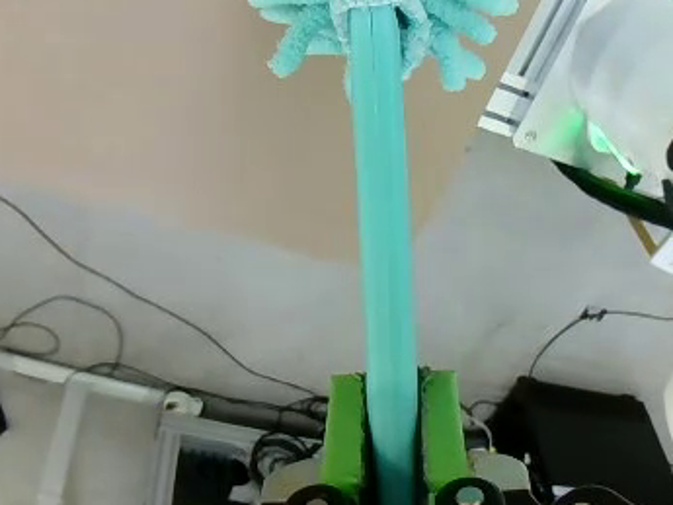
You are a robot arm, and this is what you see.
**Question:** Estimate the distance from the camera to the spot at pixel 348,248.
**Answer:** Somewhere near 0.53 m.

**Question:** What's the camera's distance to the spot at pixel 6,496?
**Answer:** The depth is 2.34 m.

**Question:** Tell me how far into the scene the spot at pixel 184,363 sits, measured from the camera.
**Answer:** Close to 1.88 m.

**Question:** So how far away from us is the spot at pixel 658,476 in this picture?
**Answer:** The camera is 1.79 m from the spot at pixel 658,476.

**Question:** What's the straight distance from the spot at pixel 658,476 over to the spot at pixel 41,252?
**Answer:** It comes to 1.75 m.

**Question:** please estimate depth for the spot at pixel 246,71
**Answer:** Around 0.44 m.

